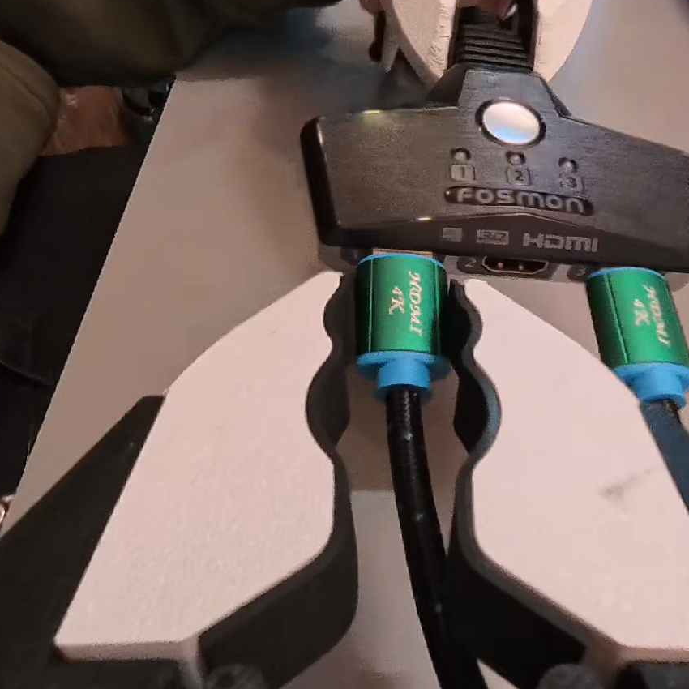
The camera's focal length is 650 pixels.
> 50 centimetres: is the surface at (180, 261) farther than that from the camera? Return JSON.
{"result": false}
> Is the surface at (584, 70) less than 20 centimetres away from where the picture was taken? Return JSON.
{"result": false}
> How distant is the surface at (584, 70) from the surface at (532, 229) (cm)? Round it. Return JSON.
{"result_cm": 26}
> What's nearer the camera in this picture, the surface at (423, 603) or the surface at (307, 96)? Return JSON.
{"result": "surface at (423, 603)"}
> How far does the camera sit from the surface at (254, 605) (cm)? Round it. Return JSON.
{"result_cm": 7}
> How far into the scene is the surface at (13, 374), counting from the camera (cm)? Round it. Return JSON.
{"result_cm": 26}
